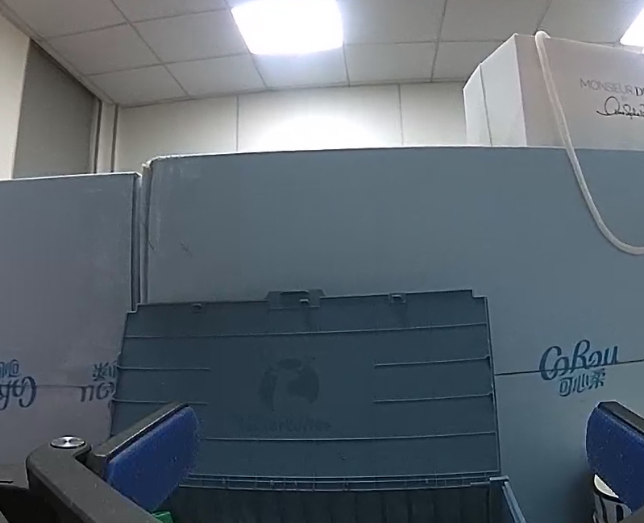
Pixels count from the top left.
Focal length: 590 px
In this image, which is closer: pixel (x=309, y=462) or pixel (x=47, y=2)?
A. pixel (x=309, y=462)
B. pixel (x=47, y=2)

A. pixel (x=309, y=462)

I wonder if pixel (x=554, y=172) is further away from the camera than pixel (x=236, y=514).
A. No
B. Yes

B. Yes

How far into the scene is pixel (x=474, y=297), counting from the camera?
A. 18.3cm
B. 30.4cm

B. 30.4cm

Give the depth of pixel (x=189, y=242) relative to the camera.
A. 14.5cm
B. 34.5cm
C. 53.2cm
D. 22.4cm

B. 34.5cm

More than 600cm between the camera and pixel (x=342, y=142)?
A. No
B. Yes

A. No

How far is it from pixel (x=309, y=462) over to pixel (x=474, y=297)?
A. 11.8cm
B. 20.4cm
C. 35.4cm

A. 11.8cm

